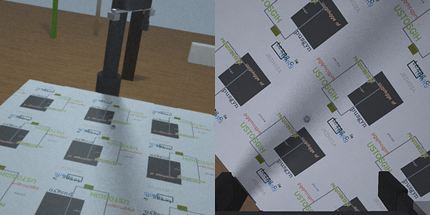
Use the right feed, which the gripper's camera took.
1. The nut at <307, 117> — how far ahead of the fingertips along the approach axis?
About 25.6 centimeters.
